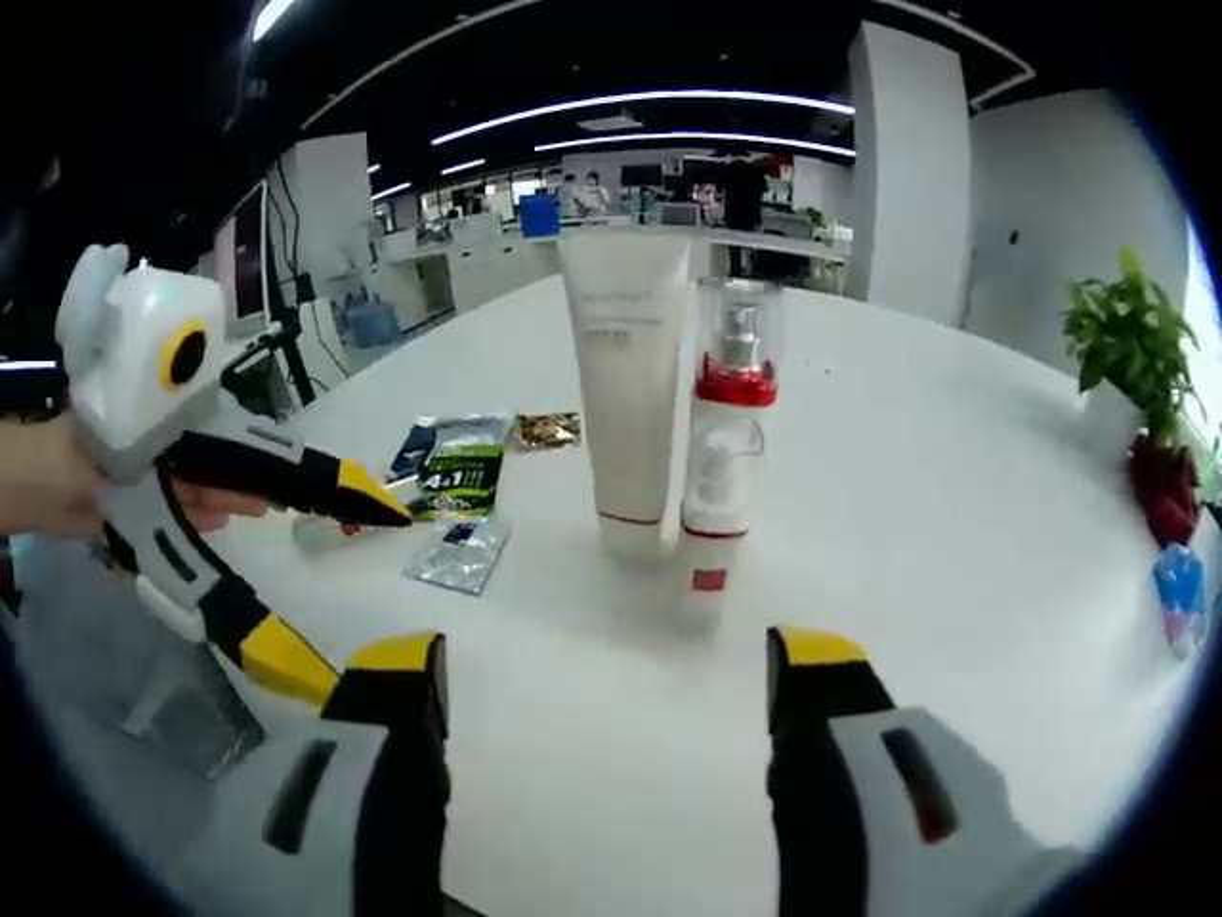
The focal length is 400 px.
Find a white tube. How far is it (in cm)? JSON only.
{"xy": [625, 281], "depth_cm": 15.9}
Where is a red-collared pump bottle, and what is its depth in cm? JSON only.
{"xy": [739, 310], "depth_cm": 15.2}
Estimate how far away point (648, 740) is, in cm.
15.4
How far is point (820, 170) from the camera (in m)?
3.82
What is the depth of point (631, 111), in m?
3.74
